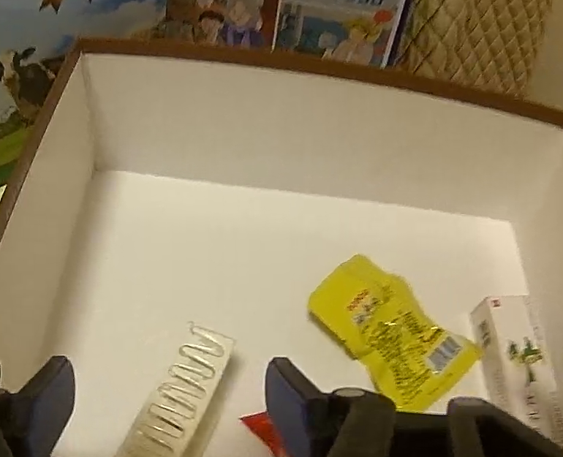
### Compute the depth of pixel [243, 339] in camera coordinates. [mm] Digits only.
325

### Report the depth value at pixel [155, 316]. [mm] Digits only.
324

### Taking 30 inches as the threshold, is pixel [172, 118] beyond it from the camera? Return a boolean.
False

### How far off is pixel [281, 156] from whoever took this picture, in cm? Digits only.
37.8

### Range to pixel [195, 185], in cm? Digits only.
39.3

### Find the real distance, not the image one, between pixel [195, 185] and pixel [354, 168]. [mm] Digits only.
116

